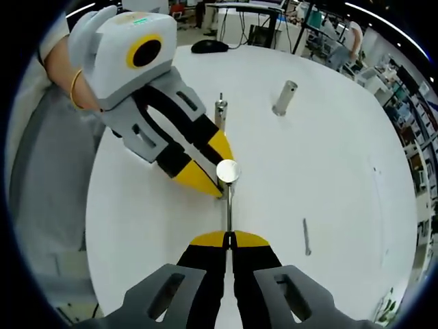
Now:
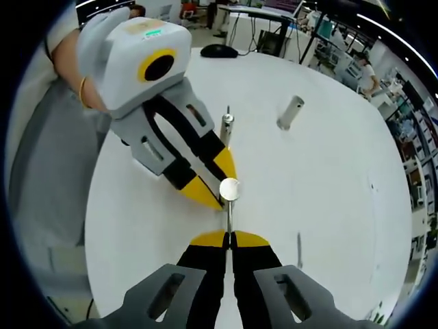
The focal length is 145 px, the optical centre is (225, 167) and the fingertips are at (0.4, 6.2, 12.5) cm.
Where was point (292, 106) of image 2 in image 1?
[286, 90]
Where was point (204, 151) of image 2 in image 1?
[198, 136]
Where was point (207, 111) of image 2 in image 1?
[198, 97]
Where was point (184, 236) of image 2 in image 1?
[186, 233]
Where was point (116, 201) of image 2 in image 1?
[114, 200]
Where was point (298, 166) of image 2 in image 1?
[296, 151]
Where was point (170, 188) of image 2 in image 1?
[167, 181]
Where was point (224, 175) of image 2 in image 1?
[221, 158]
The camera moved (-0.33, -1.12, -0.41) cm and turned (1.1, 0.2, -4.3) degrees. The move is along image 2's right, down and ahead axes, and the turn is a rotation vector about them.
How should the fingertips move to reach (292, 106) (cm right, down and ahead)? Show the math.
Same point in image 1: (286, 90)
Lens distortion: too large to triangulate
Depth ≈ 19.3 cm
Right of the camera ≈ 10.3 cm
Down from the camera ≈ -9.5 cm
Offset = (right, down, depth) − fingertips = (10.3, -9.5, 19.3) − (0.4, 6.2, 12.5) = (9.9, -15.7, 6.8) cm
Is that point where the fingertips would close? no
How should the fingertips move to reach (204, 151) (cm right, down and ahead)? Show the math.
Same point in image 1: (198, 136)
Lens distortion: too large to triangulate
Depth ≈ 13.3 cm
Right of the camera = (x − centre x) × depth ÷ focal length = (204 − 225) × 13.3 ÷ 145 = -1.9 cm
Down from the camera = (y − centre y) × depth ÷ focal length = (151 − 167) × 13.3 ÷ 145 = -1.5 cm
Offset = (right, down, depth) − fingertips = (-1.9, -1.5, 13.3) − (0.4, 6.2, 12.5) = (-2.3, -7.7, 0.8) cm
Is that point where the fingertips would close? no
